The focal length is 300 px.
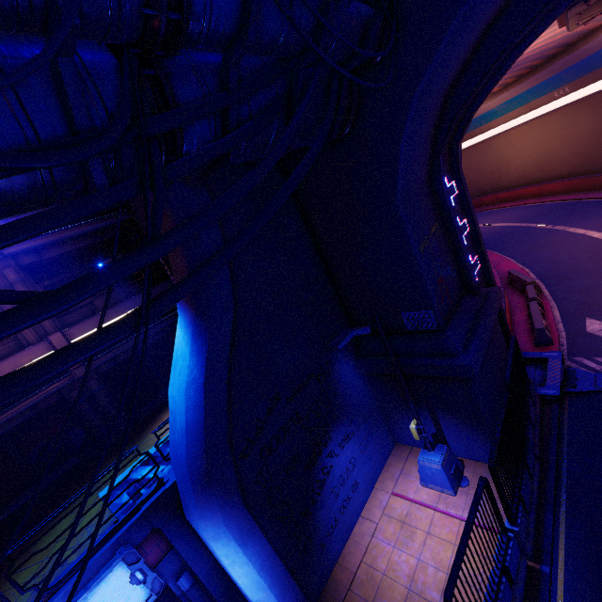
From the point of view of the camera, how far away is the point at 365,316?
9875mm

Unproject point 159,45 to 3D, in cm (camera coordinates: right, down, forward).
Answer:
(-142, -256, 302)

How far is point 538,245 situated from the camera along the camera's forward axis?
857 inches

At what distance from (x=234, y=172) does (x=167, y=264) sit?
6.89 metres

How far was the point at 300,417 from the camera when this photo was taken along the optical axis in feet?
27.3

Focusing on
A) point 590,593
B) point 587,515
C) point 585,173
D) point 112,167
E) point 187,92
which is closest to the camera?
point 112,167

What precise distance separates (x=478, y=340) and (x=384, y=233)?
12.9 feet

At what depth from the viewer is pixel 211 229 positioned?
22.3ft

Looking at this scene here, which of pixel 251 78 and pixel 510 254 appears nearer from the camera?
pixel 251 78

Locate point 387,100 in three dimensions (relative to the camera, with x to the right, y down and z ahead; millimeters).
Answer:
(1872, -4368, 6547)

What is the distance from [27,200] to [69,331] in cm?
940

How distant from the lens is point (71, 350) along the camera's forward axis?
252 centimetres

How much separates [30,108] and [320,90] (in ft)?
15.8

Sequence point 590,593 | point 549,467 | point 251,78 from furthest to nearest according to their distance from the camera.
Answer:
point 549,467 > point 590,593 > point 251,78

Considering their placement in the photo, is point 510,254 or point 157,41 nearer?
point 157,41

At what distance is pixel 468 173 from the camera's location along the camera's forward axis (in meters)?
39.3

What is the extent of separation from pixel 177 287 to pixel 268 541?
6658 mm

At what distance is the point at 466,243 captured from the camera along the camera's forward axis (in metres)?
10.5

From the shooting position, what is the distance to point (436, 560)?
24.9 ft

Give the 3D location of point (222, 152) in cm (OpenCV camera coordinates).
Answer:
(-108, -204, 414)

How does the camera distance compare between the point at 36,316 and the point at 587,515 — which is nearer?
the point at 36,316

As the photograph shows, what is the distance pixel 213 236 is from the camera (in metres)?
6.82

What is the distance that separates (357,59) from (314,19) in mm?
1591
